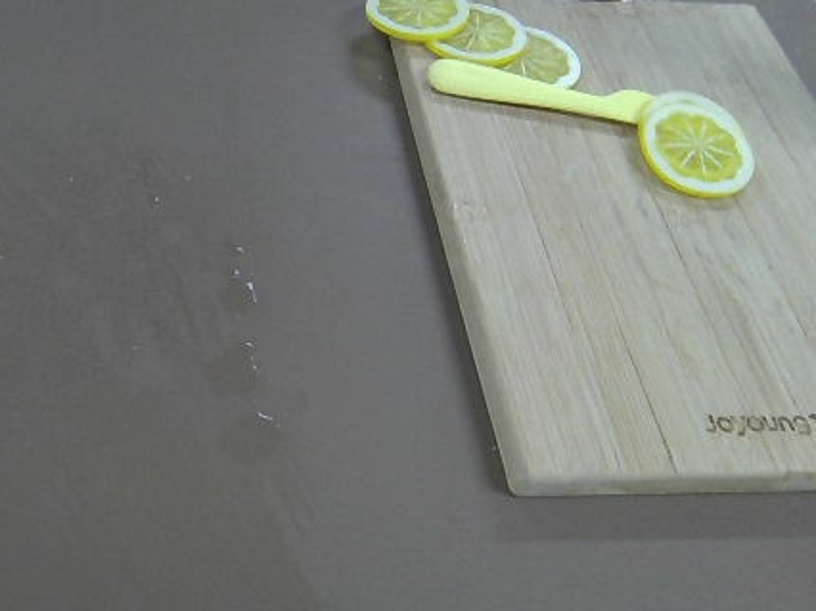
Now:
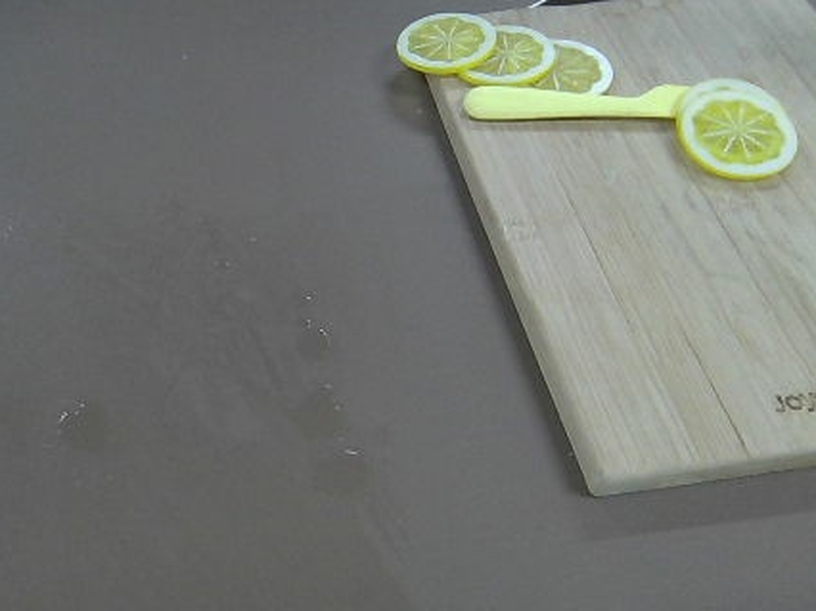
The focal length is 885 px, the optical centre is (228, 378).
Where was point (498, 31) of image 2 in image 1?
[472, 8]
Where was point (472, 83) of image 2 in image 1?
[438, 54]
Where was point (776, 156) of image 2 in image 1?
[732, 177]
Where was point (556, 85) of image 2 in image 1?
[523, 71]
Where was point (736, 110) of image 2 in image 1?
[698, 125]
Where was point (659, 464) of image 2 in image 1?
[586, 468]
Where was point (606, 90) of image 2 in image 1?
[572, 86]
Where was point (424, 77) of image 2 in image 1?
[389, 43]
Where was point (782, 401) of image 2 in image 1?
[713, 421]
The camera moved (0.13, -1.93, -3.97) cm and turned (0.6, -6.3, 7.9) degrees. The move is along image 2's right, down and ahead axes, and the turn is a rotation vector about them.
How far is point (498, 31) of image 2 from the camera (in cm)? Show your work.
In image 1: (472, 8)
Lens distortion: small
Without the rotation = (472, 8) rotated by (-0.6, 6.3, -7.9) degrees = (524, -31)
Disparity in y = -31 - 31 = -62 px
Pixels from centre = -31 - 378 = -409 px
Depth = (focal length · move down - pixels from centre · move ahead) / disparity = (885 · (-1.93) - (-409) · (-3.97)) / (-62) = (-1708.05 - 1623.73) / (-62) = -3331.78 / (-62) = 53.7 cm
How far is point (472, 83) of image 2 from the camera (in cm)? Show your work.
In image 1: (438, 54)
Lens distortion: small
Without the rotation = (438, 54) rotated by (-0.6, 6.3, -7.9) degrees = (495, 22)
Disparity in y = 22 - 83 = -61 px
Pixels from centre = 22 - 378 = -356 px
Depth = (focal length · move down - pixels from centre · move ahead) / disparity = (885 · (-1.93) - (-356) · (-3.97)) / (-61) = (-1708.05 - 1413.32) / (-61) = -3121.37 / (-61) = 51.2 cm
